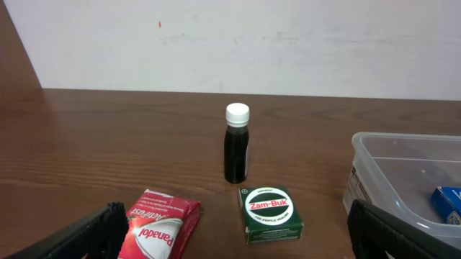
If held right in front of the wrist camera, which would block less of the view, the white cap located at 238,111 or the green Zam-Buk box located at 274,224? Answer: The white cap.
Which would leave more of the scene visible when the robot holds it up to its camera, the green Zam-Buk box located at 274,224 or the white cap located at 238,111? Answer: The white cap.
